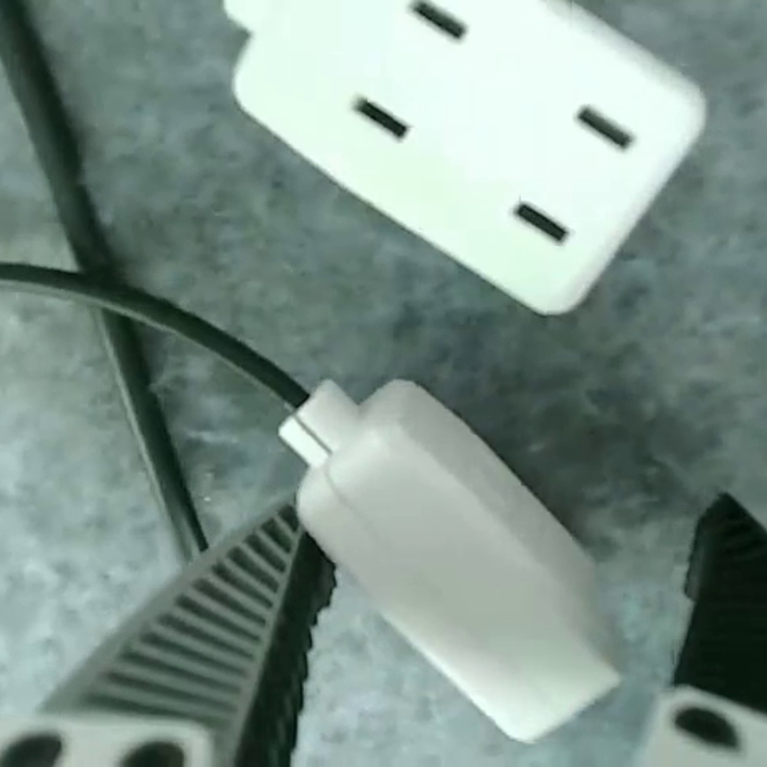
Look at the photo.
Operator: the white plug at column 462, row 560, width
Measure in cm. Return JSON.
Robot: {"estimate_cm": 2.6}
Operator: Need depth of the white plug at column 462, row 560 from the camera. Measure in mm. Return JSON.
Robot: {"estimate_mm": 91}
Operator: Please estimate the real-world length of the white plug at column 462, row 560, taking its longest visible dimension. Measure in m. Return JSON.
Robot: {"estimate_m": 0.052}
